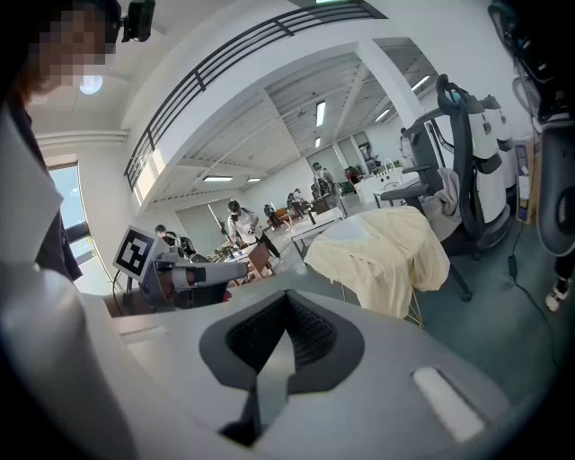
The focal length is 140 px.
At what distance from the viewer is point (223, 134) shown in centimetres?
221.6

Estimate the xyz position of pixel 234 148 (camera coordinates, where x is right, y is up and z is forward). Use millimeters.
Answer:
(-1187, 1692, 2702)

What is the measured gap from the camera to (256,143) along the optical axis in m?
3.26

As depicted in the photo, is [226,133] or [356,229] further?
[226,133]

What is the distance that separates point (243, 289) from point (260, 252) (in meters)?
0.68

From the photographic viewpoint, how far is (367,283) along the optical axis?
0.32 meters

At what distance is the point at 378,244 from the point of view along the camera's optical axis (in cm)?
38.5

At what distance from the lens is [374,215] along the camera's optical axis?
1.903 ft

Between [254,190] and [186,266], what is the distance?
5.31m

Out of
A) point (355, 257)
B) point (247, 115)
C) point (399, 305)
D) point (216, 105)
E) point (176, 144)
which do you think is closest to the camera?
point (399, 305)

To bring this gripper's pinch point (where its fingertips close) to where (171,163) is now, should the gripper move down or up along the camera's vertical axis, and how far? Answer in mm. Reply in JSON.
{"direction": "up", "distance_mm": 1070}

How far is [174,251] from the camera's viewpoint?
0.18 meters

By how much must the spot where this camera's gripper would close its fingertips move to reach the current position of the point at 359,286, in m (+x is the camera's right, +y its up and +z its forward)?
(0.203, -0.116, 0.219)

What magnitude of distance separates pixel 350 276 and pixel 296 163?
16.997 feet

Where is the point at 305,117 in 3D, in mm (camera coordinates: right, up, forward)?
(461, 2738, 2932)

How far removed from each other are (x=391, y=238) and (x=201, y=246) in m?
4.69

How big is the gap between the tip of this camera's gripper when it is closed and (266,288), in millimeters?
1907

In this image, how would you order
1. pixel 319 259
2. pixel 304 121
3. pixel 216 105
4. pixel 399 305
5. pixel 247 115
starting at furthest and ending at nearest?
1. pixel 304 121
2. pixel 247 115
3. pixel 216 105
4. pixel 319 259
5. pixel 399 305

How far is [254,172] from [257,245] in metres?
3.44

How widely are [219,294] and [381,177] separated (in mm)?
4463

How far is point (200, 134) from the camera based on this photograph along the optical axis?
1.57 meters

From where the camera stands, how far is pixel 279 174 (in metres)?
5.01

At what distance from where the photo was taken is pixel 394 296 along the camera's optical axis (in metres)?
0.28

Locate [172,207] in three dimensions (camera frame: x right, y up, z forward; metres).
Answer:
(-3.471, 0.483, 3.327)

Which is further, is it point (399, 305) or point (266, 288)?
point (266, 288)

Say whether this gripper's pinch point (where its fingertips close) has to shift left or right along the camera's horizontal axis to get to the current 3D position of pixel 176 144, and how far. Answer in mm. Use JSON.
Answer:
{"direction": "left", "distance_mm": 1678}

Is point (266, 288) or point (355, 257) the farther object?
point (266, 288)
